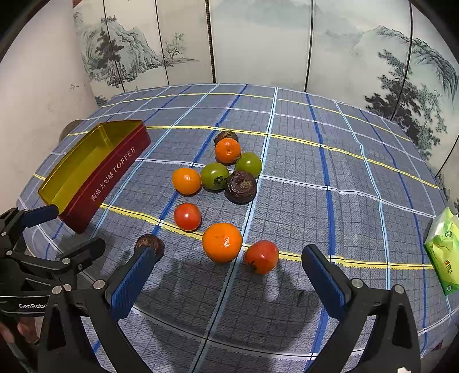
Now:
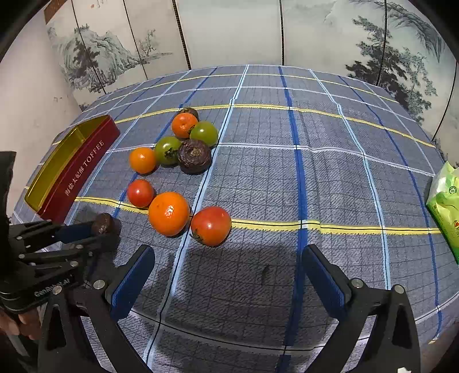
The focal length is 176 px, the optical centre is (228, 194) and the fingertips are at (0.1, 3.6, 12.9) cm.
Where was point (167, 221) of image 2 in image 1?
[225, 251]
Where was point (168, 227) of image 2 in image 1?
[223, 255]
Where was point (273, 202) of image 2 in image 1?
[308, 238]
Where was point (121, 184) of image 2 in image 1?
[160, 201]
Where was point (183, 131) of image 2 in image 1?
[227, 157]
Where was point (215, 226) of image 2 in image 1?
[267, 258]
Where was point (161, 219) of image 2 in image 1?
[219, 248]
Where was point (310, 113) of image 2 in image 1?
[337, 153]
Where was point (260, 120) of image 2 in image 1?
[296, 155]
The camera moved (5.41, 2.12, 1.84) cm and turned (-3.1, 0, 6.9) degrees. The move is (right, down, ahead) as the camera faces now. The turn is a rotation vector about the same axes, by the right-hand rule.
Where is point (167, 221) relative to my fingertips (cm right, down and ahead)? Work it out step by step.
Same point in image 1: (225, 251)
Lens distortion: small
With the camera's turn undone = (225, 251) rotated by (3.1, 0, -6.9) degrees = (231, 241)
Shift in x = 231 - 167 = 64 px
Pixels from centre = 231 - 228 = 3 px
Depth = (focal length · move right - pixels from centre · move ahead) / shift = (176 · 5.41 - 3 · 1.84) / 64 = (952.16 - 5.52) / 64 = 946.64 / 64 = 14.8 cm
Right of the camera ≈ -5.3 cm
Down from the camera ≈ 2.4 cm
Offset = (right, down, depth) - fingertips = (-5.3, 2.4, 14.8) - (0.1, 3.6, 12.9) = (-5.4, -1.2, 1.9) cm
Between the fingers? no
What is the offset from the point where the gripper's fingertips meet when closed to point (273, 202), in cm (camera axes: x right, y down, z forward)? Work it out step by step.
Same point in image 1: (308, 238)
Lens distortion: too large to triangulate
Estimated depth ≈ 16.8 cm
Right of the camera = (x - centre x) · depth / focal length = (273 - 228) · 16.8 / 176 = 4.3 cm
Down from the camera = (y - centre y) · depth / focal length = (202 - 194) · 16.8 / 176 = 0.8 cm
Offset = (right, down, depth) - fingertips = (4.3, 0.8, 16.8) - (0.1, 3.6, 12.9) = (4.2, -2.8, 3.9) cm
Between the fingers? no
